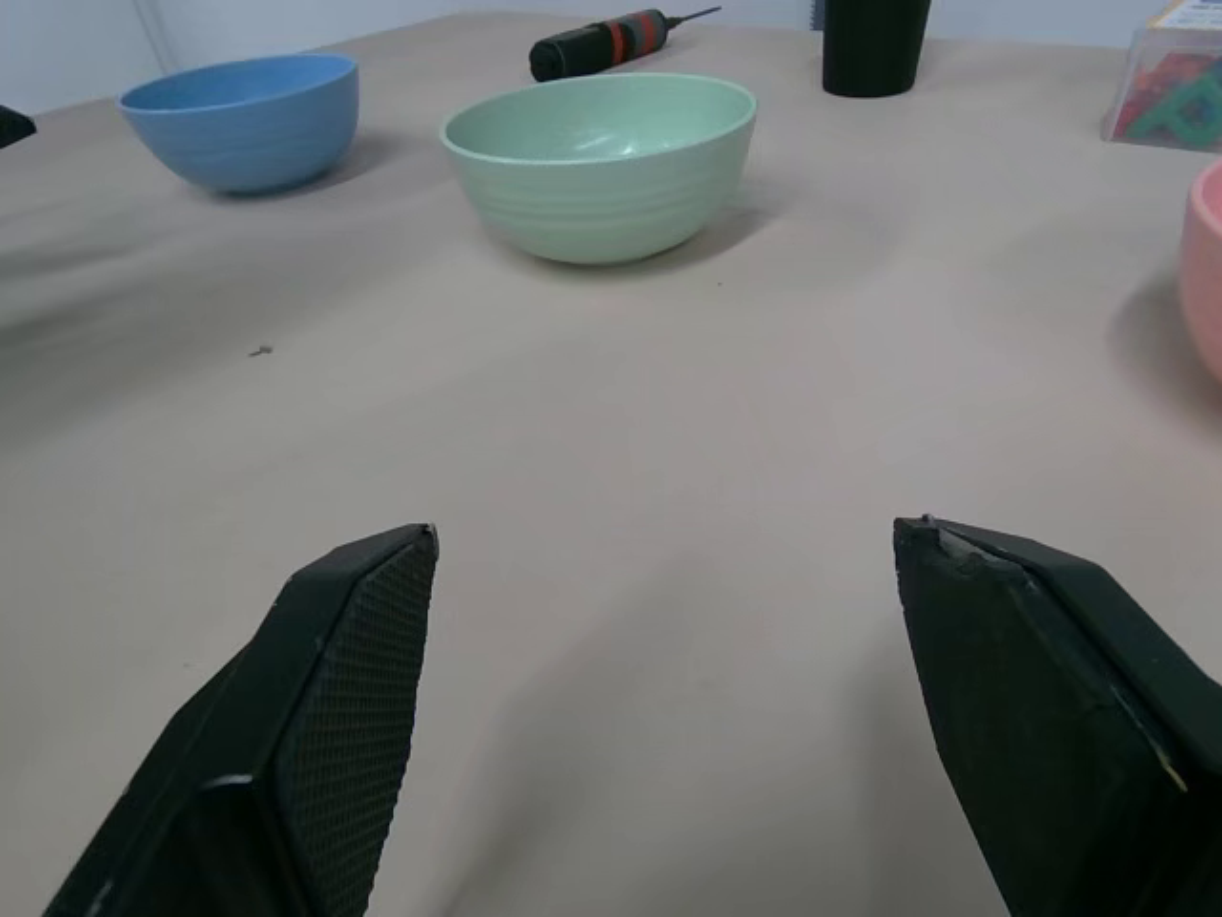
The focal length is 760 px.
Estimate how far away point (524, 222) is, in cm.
28.1
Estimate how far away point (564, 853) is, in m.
0.121
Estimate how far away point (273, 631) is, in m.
0.068
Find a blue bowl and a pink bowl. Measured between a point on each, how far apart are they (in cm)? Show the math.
Blue bowl: pixel (270, 123), depth ≈ 37.9 cm
Pink bowl: pixel (1203, 224), depth ≈ 18.8 cm
Offset in the image plane ≈ 33.9 cm
Depth offset = 37.9 − 18.8 = 19.1 cm
Total distance = √(offset in the image plane² + depth offset²) = √(33.9² + 19.1²) = 38.9 cm
